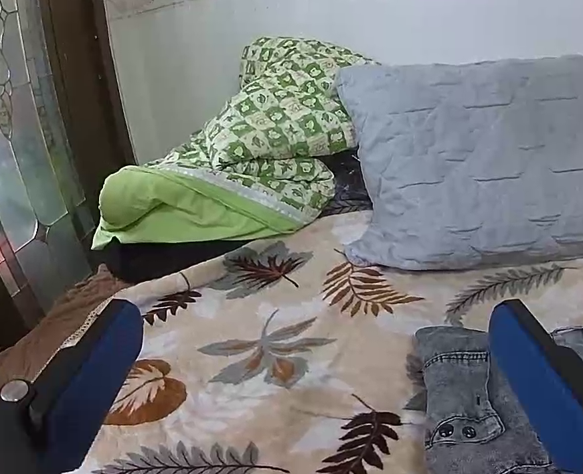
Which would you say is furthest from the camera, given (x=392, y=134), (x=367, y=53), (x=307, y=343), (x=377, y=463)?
(x=367, y=53)

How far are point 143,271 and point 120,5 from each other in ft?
3.041

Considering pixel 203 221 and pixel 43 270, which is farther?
pixel 43 270

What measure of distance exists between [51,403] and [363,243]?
63.5 cm

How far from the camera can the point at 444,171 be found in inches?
24.46

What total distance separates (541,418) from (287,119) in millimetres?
717

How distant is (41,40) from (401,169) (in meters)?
0.935

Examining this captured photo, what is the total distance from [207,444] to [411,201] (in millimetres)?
460

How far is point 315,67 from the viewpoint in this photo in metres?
0.821

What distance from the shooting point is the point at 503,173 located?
23.30 inches

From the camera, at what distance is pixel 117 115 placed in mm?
1134

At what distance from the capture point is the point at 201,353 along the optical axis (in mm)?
536

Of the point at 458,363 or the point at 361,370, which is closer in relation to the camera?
the point at 458,363

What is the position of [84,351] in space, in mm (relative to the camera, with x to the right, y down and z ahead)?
(-49, 28, 87)

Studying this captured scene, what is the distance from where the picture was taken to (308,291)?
0.625 meters

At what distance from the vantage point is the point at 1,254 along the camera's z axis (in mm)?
816

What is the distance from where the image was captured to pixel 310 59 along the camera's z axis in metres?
0.836

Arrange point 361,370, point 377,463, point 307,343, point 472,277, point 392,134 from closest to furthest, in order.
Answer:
point 377,463 < point 361,370 < point 307,343 < point 472,277 < point 392,134

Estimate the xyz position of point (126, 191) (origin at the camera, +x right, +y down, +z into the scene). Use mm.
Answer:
(-283, -72, 661)

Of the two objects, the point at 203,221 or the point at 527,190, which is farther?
the point at 203,221

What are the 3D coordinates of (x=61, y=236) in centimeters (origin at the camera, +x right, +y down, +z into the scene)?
(-63.1, 1.6, 100.5)

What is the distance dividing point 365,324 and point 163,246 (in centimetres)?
36.5

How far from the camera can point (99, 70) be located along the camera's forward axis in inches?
41.34
